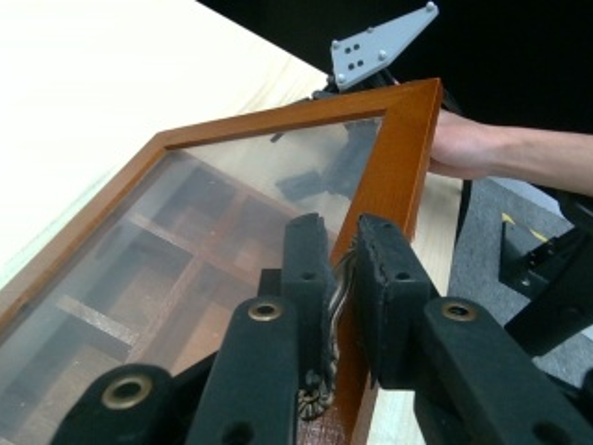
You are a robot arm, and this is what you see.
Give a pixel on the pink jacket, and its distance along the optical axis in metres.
There isn't a pink jacket in this view.
